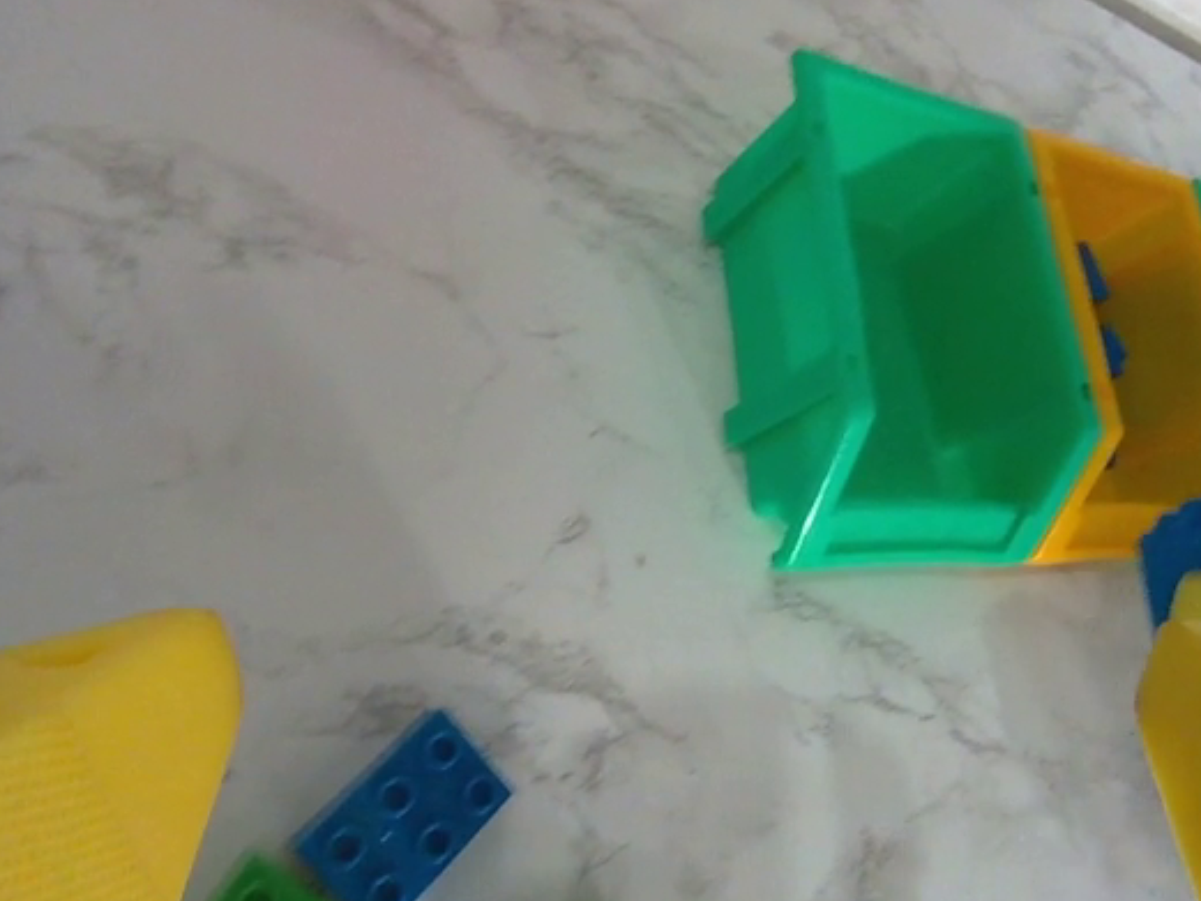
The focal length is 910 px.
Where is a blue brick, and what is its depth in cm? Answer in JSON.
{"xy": [402, 814], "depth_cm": 23.1}
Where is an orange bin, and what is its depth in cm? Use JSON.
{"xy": [1167, 365], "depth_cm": 43.5}
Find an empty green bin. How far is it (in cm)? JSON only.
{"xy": [914, 330], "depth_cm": 41.6}
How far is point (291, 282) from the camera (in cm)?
28.8
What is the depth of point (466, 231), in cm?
32.5
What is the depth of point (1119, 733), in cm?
39.9
